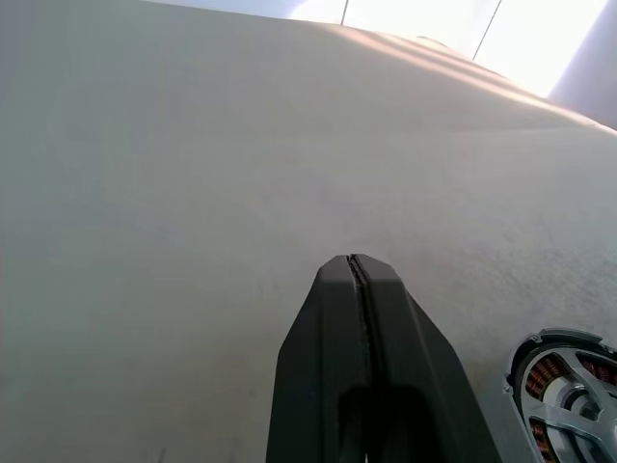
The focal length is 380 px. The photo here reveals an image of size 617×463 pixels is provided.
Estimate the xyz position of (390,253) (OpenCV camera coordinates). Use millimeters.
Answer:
(47, 10, 224)

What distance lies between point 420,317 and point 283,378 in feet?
0.088

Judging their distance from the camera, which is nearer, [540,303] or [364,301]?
[364,301]

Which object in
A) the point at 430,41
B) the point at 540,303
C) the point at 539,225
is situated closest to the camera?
the point at 540,303

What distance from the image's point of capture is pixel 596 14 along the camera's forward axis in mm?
913

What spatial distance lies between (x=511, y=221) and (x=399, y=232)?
0.370 feet

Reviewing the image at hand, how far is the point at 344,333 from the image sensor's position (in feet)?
0.209

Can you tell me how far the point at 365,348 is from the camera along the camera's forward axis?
0.206ft

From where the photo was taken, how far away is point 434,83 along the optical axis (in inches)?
21.09

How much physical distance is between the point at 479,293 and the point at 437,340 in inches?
6.79

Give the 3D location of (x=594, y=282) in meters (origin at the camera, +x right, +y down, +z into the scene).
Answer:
(0.195, 0.032, 0.258)

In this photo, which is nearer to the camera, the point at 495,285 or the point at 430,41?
the point at 495,285

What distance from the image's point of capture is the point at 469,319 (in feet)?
0.657

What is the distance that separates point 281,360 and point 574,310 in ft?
0.781

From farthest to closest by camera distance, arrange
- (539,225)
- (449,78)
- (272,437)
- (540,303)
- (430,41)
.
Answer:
(430,41) > (449,78) > (539,225) > (540,303) > (272,437)

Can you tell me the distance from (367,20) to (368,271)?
2.620 ft

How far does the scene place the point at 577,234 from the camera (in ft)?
0.994

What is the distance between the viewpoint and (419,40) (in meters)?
0.748

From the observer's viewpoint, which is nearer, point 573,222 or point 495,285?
point 495,285

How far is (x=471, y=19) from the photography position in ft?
2.772

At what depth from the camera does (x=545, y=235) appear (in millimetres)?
290

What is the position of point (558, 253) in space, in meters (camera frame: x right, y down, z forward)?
(0.182, 0.012, 0.275)
